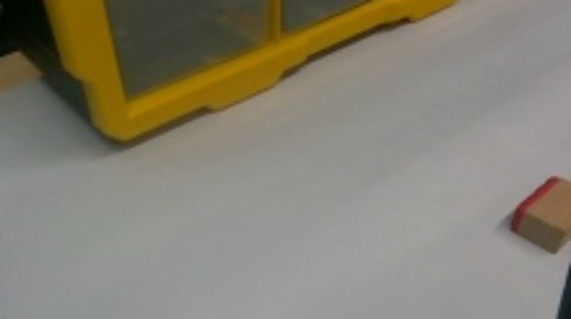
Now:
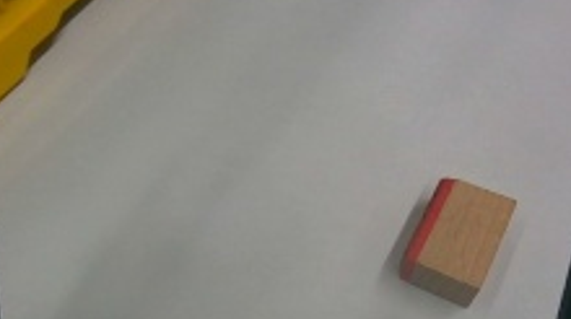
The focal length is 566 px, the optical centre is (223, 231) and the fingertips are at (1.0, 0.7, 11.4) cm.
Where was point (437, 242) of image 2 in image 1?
[541, 204]
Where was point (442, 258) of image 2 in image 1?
[544, 211]
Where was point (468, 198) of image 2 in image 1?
[568, 188]
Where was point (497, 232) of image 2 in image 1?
out of view
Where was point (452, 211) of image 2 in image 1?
[555, 192]
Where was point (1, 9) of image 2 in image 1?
[277, 40]
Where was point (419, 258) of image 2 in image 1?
[527, 209]
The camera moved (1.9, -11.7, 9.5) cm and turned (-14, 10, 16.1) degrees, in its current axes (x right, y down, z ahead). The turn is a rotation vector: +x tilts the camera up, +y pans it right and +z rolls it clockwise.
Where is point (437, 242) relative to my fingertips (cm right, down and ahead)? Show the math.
In image 1: (541, 204)
Lens distortion: small
With the camera's turn undone = (541, 204) rotated by (14, -10, -16.1) degrees = (398, -4)
Parallax in y = -4 - 242 = -246 px
Pixels from centre = -4 - 231 = -235 px
Depth = (focal length · move down - pixels from centre · move ahead) / parallax = (566 · (-11.7) - (-235) · 9.5) / (-246) = (-6622.2 - (-2232.5)) / (-246) = -4389.7 / (-246) = 17.8 cm
Right of the camera = (x - centre x) · depth / focal length = (437 - 223) · 17.8 / 566 = 6.7 cm
Down from the camera = (y - centre y) · depth / focal length = (242 - 231) · 17.8 / 566 = 0.3 cm
From the fingertips = (right, down, depth) - fingertips = (6.7, 0.3, 17.8) - (1.0, 0.7, 11.4) = (5.7, -0.4, 6.4) cm
Would closing now pinch that exact spot? no
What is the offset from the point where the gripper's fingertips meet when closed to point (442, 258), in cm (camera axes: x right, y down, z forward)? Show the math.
In image 1: (544, 211)
Lens distortion: small
With the camera's turn undone = (544, 211) rotated by (14, -10, -16.1) degrees = (402, 3)
Parallax in y = 3 - 258 = -255 px
Pixels from centre = 3 - 231 = -228 px
Depth = (focal length · move down - pixels from centre · move ahead) / parallax = (566 · (-11.7) - (-228) · 9.5) / (-255) = (-6622.2 - (-2166)) / (-255) = -4456.2 / (-255) = 17.5 cm
Right of the camera = (x - centre x) · depth / focal length = (442 - 223) · 17.5 / 566 = 6.8 cm
Down from the camera = (y - centre y) · depth / focal length = (258 - 231) · 17.5 / 566 = 0.8 cm
From the fingertips = (right, down, depth) - fingertips = (6.8, 0.8, 17.5) - (1.0, 0.7, 11.4) = (5.8, 0.1, 6.1) cm
Would closing now pinch that exact spot? no
